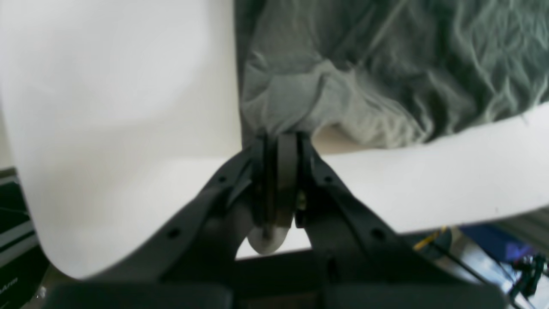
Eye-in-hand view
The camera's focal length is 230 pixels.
Q: What's the camera's distance to pixel [230, 81]?
[A] 0.218 meters [B] 0.116 meters [C] 0.032 meters [D] 0.061 meters
A: [A] 0.218 meters
Q: Could you check if pixel [64, 236] is closer to the camera than 0.6 meters?
[A] Yes [B] No
A: [A] Yes
Q: How far does pixel [129, 24] sit from pixel [230, 81]?
[A] 0.456 meters [B] 0.052 meters [C] 0.221 meters [D] 0.107 meters
A: [D] 0.107 meters
Q: Pixel [64, 236] to pixel [170, 103], how far?
[A] 0.274 meters [B] 0.193 meters [C] 0.553 meters [D] 0.389 meters
A: [B] 0.193 meters
Q: What's the depth to pixel [333, 41]?
[A] 0.186 meters [B] 0.298 meters
A: [A] 0.186 meters
Q: So how far away from us is pixel [481, 155] in this picture?
[A] 0.223 meters [B] 0.343 meters
A: [A] 0.223 meters
